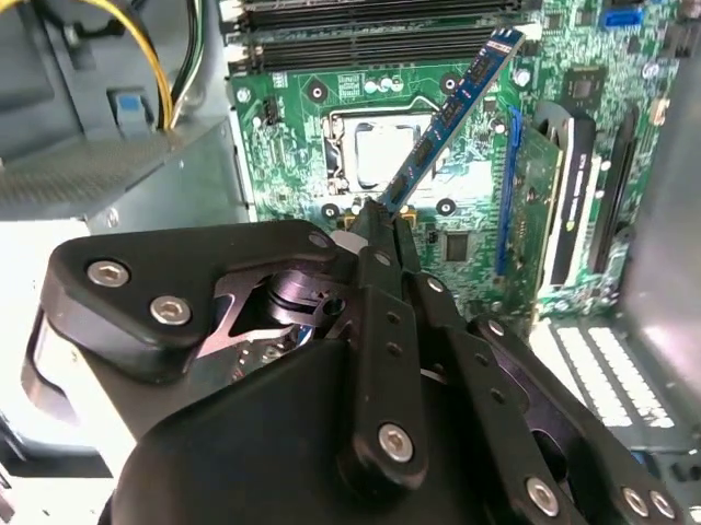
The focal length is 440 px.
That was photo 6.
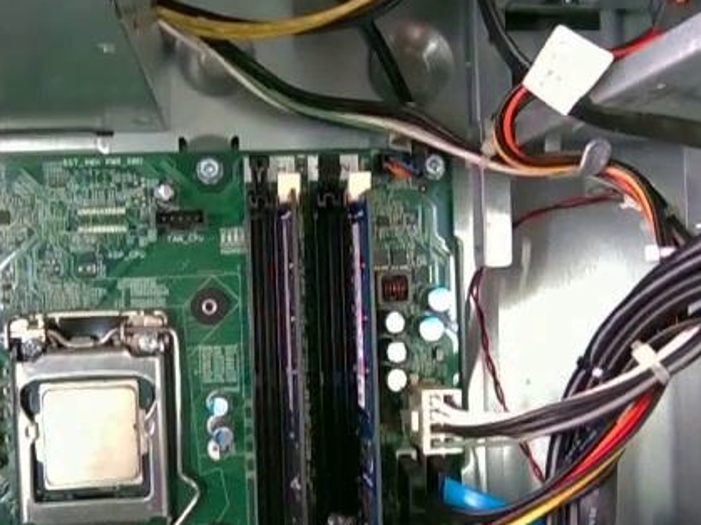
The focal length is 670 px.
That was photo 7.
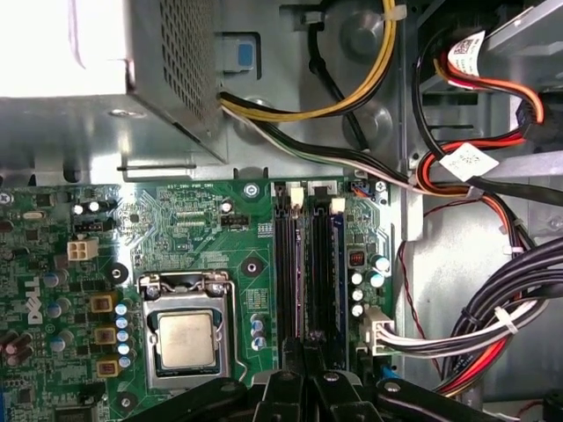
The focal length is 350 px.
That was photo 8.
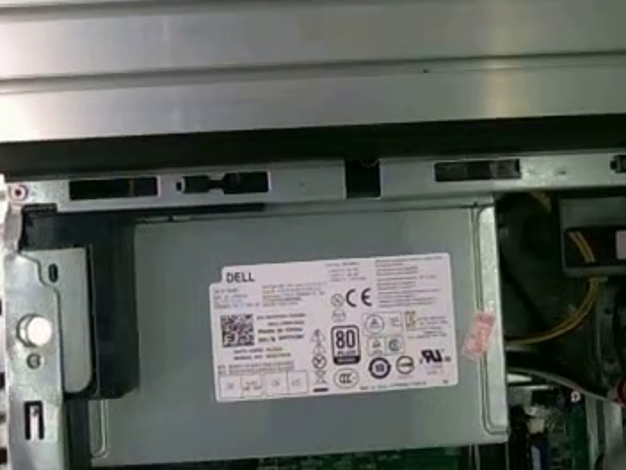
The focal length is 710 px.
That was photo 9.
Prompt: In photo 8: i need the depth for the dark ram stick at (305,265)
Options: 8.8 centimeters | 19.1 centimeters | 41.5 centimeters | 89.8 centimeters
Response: 19.1 centimeters

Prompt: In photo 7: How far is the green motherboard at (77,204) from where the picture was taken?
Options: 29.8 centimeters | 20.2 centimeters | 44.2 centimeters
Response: 20.2 centimeters

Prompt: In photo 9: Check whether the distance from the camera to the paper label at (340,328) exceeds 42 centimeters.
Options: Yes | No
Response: No

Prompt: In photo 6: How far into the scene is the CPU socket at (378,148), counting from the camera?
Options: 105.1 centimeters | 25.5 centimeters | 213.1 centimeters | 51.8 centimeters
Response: 25.5 centimeters

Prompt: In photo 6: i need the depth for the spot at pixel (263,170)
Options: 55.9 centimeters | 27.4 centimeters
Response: 27.4 centimeters

